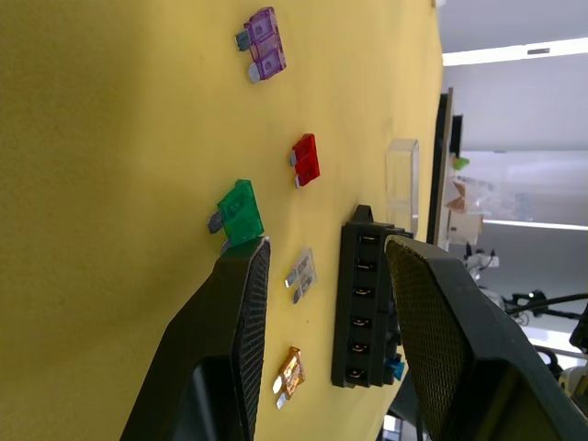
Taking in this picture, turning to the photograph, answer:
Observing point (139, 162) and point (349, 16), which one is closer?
point (139, 162)

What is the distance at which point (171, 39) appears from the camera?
0.274 ft

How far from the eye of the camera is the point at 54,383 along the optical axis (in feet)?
0.217

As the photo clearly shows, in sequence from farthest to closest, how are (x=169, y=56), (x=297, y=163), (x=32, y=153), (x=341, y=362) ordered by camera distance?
(x=341, y=362)
(x=297, y=163)
(x=169, y=56)
(x=32, y=153)

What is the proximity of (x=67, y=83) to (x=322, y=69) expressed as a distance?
121 mm

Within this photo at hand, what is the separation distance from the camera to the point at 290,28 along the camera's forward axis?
0.132 meters

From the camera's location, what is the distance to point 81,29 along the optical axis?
0.065 m

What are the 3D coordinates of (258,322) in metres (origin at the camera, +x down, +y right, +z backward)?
(0.023, -0.008, -0.078)

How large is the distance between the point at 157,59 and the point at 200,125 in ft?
0.063

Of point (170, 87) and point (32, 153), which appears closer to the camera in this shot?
point (32, 153)

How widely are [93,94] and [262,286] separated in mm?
55

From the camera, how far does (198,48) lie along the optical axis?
0.092m

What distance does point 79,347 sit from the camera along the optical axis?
7.0 cm

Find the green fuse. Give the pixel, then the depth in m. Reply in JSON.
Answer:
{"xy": [241, 212], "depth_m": 0.110}

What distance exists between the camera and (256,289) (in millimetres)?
81

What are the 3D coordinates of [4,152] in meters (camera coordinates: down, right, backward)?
(-0.010, -0.046, -0.056)

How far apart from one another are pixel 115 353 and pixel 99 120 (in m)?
0.048

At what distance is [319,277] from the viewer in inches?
7.21
